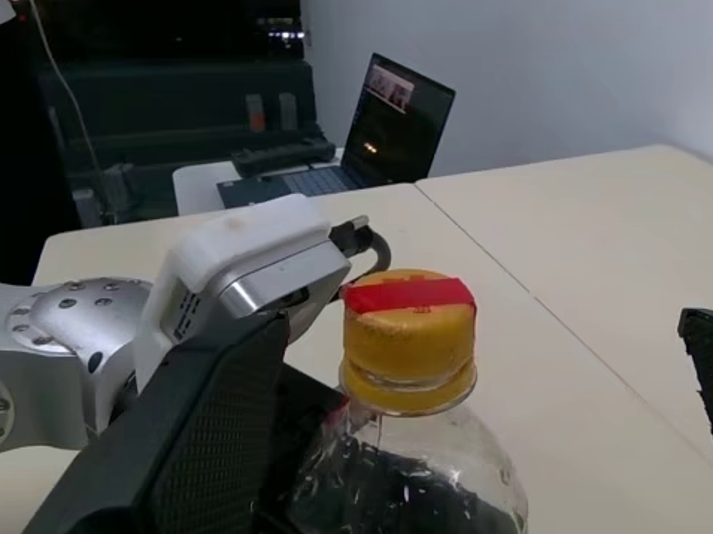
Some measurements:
sensor-to-yellow cap at (409, 354) distance: 105 millimeters
the yellow cap at (409, 354) span across: 24 millimeters
depth reading for the red label strip at (422, 294): 113 millimeters
